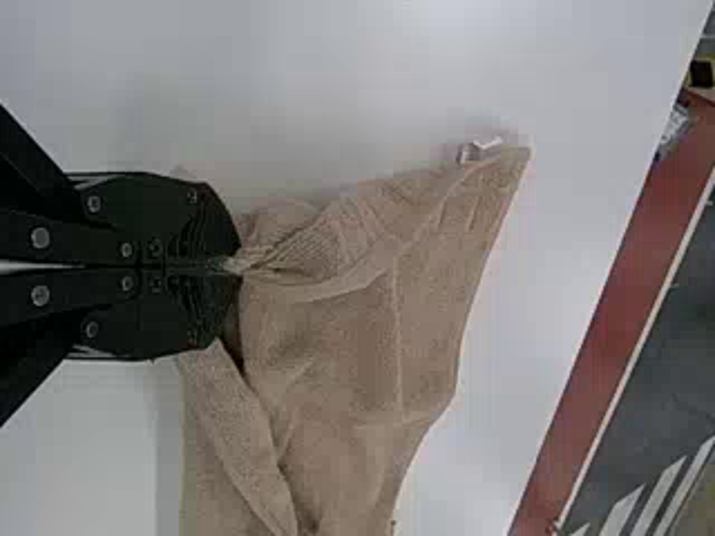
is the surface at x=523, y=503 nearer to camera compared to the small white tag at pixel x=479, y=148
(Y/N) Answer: N
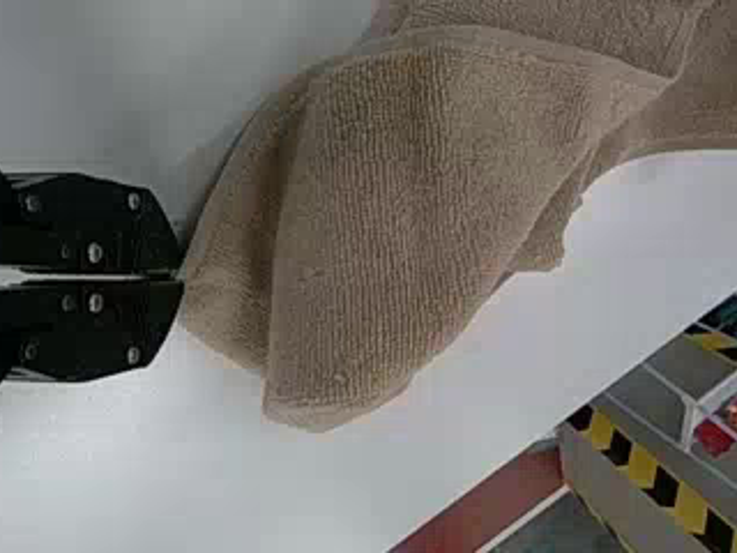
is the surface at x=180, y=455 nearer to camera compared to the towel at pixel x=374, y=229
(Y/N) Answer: N
